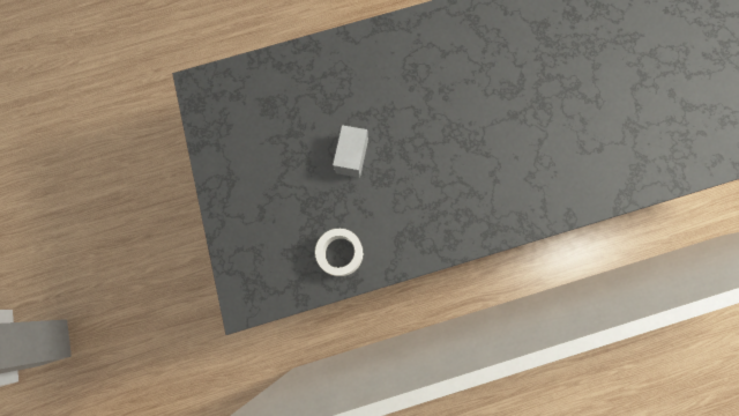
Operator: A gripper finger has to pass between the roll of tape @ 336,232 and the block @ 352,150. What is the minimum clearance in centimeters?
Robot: About 14.5 cm
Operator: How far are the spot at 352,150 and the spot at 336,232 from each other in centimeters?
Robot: About 20.3 cm
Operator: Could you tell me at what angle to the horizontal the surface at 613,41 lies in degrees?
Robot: About 0°
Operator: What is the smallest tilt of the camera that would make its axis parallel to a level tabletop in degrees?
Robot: About 77°
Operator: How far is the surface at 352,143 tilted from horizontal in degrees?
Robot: About 0°
